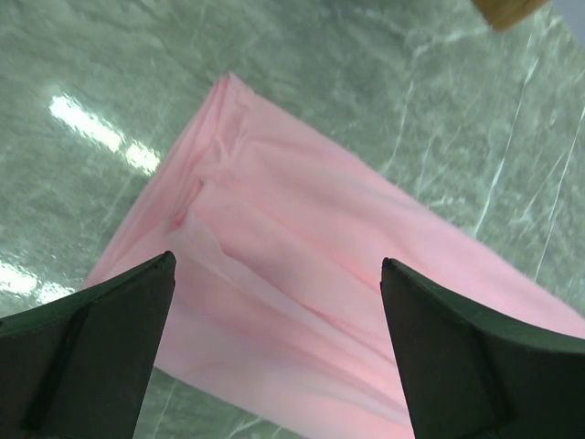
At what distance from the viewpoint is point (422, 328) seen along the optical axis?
0.336 feet

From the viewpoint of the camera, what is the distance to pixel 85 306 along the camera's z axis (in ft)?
0.29

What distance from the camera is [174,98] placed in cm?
22.4

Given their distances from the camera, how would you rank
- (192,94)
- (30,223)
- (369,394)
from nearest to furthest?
(30,223) → (192,94) → (369,394)

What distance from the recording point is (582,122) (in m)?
0.40

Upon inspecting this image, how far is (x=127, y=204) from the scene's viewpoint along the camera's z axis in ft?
0.71

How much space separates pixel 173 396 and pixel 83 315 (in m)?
0.18

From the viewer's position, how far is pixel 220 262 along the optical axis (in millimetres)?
243

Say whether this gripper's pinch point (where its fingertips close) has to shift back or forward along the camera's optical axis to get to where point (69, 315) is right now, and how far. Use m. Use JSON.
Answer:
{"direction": "back", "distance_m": 0.066}

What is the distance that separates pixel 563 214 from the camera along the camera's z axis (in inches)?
15.54

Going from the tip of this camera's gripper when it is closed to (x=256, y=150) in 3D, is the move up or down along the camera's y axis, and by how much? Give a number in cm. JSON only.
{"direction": "up", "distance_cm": 6.7}

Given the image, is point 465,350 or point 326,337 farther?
point 326,337

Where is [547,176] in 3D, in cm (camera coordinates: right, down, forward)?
(27.4, -4.9, 37.8)

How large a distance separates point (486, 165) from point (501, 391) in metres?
0.33

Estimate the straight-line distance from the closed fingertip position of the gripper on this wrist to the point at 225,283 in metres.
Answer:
0.11

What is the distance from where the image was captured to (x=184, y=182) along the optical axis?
0.753ft

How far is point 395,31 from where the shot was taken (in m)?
0.29

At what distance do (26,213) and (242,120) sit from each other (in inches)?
5.48

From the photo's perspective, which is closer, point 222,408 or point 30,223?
point 30,223

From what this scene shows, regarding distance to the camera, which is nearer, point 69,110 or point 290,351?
point 69,110

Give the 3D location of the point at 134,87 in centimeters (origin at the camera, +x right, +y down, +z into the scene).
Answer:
(-9.5, -8.1, 21.5)

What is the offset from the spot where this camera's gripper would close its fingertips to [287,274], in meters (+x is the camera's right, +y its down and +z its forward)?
(0.003, 0.021, 0.115)

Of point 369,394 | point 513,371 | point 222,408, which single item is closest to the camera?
point 513,371

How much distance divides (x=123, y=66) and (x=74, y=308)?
17.4 cm

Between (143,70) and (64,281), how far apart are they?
13.4 centimetres

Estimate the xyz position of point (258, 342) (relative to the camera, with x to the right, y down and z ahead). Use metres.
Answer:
(-0.024, 0.087, 0.258)

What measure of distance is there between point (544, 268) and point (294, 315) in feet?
0.99
